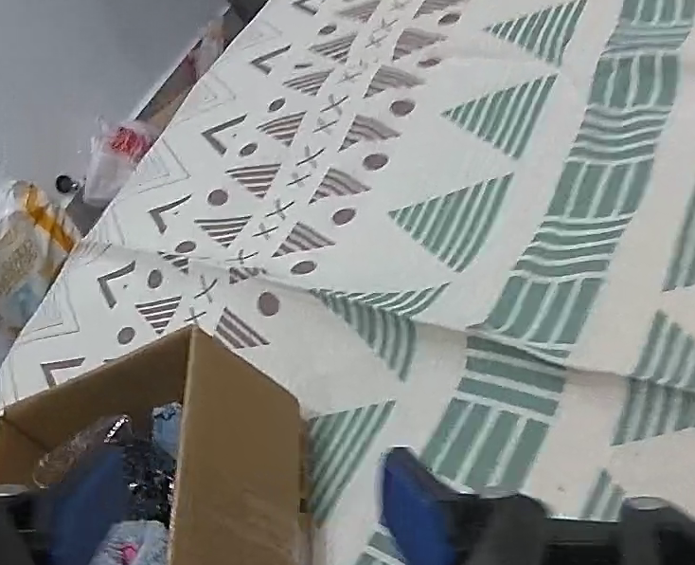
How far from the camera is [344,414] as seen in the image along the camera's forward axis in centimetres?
36.1

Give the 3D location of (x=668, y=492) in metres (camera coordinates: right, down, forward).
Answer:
(0.128, 0.080, 0.249)

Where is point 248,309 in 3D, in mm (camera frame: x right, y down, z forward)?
(-60, 16, 430)

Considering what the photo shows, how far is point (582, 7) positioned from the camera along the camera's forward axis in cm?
44.4

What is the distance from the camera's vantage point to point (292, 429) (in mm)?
331

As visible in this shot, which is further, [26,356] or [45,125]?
[45,125]

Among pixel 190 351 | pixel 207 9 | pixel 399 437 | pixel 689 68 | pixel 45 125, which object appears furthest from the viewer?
pixel 207 9

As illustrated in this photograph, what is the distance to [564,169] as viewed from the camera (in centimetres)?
37.8

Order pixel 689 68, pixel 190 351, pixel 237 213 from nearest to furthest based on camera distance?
pixel 190 351
pixel 689 68
pixel 237 213

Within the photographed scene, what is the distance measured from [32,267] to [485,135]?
1075mm

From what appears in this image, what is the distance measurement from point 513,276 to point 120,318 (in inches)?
11.53

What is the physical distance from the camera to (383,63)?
52.8 cm

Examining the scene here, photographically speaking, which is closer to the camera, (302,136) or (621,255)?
(621,255)

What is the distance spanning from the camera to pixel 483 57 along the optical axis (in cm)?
46.4

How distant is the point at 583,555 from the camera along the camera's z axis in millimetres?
84

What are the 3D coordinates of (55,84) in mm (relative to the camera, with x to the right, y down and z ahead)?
(-626, -435, 1406)

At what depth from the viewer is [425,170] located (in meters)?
0.437

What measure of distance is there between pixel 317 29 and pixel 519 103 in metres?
0.238

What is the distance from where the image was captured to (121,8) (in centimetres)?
148.8

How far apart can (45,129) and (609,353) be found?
1.399 meters

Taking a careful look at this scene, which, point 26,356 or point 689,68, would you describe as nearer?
point 689,68

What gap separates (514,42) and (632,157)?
14.5 centimetres
